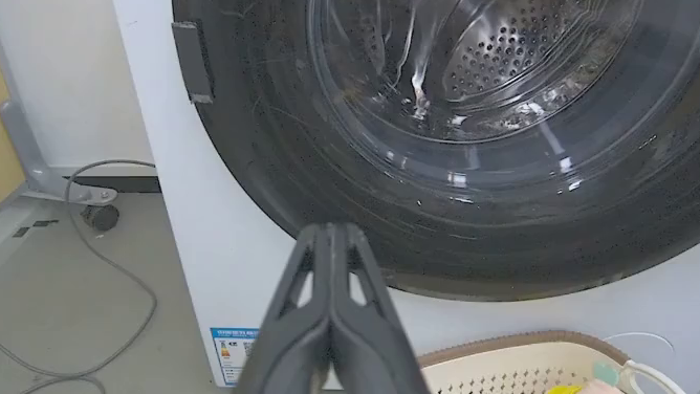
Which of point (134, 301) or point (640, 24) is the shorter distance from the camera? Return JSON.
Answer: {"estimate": "point (640, 24)"}
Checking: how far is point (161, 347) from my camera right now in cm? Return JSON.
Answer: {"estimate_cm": 78.6}
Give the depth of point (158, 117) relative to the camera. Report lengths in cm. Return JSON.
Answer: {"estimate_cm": 45.7}
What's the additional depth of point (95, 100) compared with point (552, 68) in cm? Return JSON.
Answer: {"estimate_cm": 60.2}
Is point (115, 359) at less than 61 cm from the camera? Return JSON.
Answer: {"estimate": false}
